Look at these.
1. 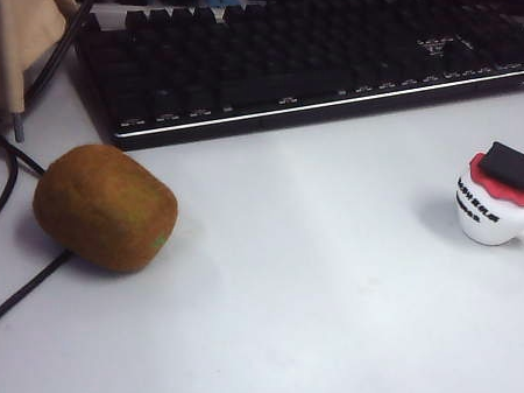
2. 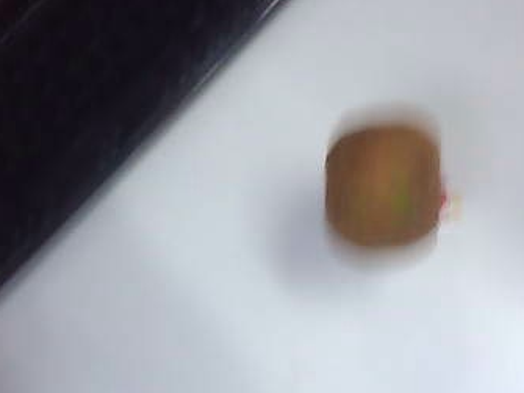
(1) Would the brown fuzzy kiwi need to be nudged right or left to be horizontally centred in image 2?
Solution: left
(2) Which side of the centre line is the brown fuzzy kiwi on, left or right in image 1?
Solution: left
